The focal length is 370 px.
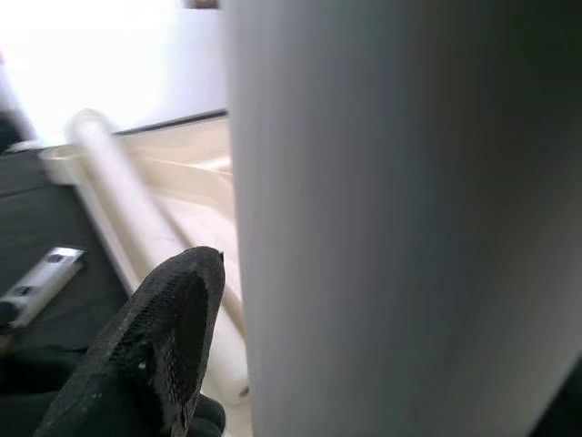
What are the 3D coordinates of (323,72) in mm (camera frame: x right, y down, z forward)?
(5, -25, 65)

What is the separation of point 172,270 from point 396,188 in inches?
2.11

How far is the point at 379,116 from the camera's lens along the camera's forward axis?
0.179ft

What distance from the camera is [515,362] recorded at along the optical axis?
0.183 feet

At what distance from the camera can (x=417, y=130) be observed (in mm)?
49

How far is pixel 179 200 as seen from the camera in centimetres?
37.9

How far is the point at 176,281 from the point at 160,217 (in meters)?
0.244

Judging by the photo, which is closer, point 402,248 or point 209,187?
point 402,248

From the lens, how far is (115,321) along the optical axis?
9.9 cm

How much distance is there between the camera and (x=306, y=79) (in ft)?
0.228

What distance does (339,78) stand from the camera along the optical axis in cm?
6.1

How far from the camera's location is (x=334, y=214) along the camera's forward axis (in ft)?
0.210

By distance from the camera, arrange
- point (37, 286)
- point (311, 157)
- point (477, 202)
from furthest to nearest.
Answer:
point (37, 286) > point (311, 157) > point (477, 202)

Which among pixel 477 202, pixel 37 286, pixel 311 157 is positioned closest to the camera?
pixel 477 202

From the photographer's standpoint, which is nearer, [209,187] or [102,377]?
[102,377]

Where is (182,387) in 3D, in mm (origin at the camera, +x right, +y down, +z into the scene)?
(-20, 31, 66)

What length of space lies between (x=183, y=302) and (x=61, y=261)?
32.1cm

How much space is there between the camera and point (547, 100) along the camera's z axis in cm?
4.2

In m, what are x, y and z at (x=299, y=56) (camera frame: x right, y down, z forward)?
(0.001, -0.030, 0.071)

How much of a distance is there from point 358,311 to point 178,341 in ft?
0.108

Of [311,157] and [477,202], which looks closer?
[477,202]

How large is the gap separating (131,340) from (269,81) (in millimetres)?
63
